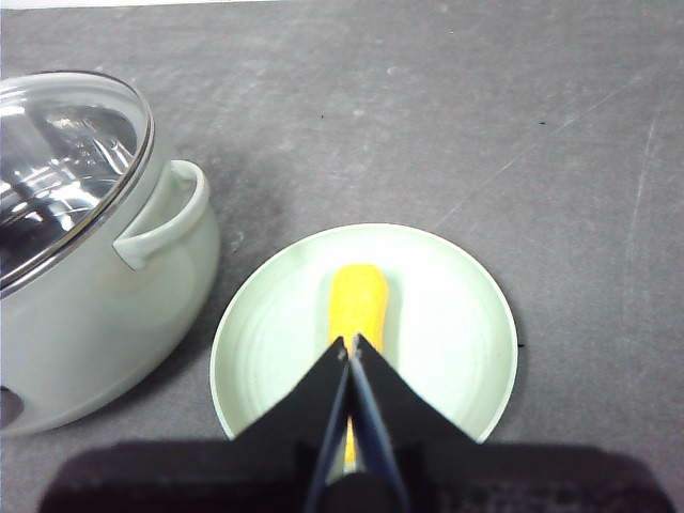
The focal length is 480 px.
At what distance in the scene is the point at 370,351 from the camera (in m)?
0.117

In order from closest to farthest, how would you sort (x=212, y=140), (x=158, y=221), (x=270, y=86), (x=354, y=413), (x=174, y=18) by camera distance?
1. (x=354, y=413)
2. (x=158, y=221)
3. (x=212, y=140)
4. (x=270, y=86)
5. (x=174, y=18)

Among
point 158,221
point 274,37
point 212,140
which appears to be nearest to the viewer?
point 158,221

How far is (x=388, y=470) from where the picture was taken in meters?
0.079

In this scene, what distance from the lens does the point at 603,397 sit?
0.295 m

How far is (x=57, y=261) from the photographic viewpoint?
0.250 m

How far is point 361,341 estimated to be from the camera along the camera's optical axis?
0.124m

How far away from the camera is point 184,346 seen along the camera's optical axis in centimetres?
36.7

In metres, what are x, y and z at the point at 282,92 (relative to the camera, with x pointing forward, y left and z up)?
(0.575, 0.081, 0.194)

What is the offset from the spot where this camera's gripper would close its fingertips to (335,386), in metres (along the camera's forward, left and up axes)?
(-0.035, 0.003, -0.001)

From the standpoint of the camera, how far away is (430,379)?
0.315 meters

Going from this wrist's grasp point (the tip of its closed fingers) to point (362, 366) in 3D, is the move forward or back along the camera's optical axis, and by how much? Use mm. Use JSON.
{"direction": "back", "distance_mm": 26}

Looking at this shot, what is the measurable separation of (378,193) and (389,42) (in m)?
0.274

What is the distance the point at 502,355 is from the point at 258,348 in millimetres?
168

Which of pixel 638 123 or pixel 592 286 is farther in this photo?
pixel 638 123

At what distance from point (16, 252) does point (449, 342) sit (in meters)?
0.366

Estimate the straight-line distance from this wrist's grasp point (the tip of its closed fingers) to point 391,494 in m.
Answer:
0.059

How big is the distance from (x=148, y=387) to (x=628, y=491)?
352 mm

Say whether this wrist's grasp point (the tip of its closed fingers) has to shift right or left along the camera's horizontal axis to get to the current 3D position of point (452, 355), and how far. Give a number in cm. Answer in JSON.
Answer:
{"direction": "right", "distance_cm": 6.8}

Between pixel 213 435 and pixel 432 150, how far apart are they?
0.315 metres

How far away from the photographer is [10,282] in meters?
0.238

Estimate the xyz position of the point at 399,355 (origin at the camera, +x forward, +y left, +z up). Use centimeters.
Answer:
(33.0, -3.3, -6.9)

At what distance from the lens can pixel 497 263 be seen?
370 mm

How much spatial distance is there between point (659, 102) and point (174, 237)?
453 millimetres

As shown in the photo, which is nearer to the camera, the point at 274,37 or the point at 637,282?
the point at 637,282

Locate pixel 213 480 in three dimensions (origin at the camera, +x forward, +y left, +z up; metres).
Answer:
(0.053, 0.015, -0.025)

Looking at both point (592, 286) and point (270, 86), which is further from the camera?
point (270, 86)
